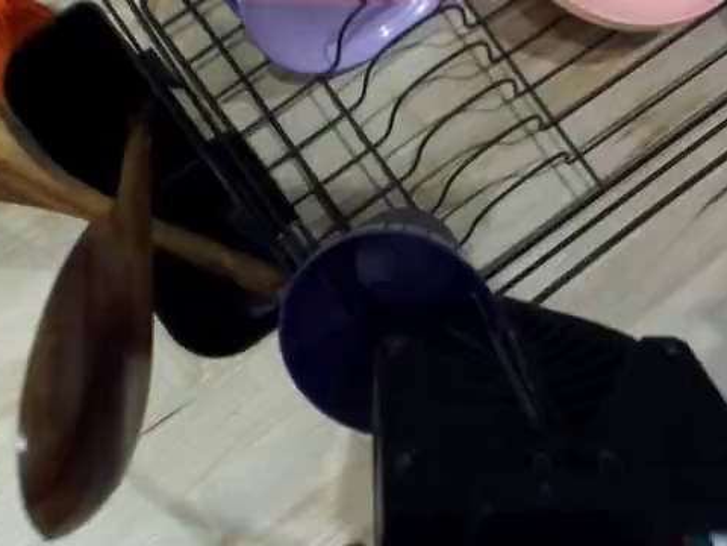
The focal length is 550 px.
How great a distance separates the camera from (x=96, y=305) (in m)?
0.130

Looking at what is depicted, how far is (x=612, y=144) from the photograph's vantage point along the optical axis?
37.7cm

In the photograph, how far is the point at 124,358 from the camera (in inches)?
5.38

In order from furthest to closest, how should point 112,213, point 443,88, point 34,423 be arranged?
point 443,88, point 112,213, point 34,423

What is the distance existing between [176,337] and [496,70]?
10.88 inches

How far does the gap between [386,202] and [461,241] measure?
55 mm

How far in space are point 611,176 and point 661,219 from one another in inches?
1.79

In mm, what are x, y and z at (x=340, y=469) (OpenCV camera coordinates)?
(-15, 123, 344)

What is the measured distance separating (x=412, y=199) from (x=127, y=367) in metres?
0.252

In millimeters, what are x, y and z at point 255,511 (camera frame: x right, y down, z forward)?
(-66, 146, 337)

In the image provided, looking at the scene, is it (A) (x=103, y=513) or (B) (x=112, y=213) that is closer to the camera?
(B) (x=112, y=213)

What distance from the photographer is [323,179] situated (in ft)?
1.168

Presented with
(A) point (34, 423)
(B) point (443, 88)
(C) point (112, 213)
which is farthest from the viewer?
(B) point (443, 88)

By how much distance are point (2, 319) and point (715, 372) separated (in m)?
0.460

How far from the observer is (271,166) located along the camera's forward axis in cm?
34.9

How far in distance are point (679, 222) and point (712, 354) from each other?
0.092 m

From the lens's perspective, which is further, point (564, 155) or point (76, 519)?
point (564, 155)

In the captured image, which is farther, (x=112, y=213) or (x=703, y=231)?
(x=703, y=231)

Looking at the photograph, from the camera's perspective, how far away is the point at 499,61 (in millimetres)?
370

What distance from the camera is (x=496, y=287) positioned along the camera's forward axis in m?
0.361

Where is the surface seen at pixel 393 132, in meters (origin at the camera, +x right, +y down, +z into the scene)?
(0.019, -0.092, 0.363)

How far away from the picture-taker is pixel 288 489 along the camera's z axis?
1.116 feet

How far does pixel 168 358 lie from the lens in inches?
13.33
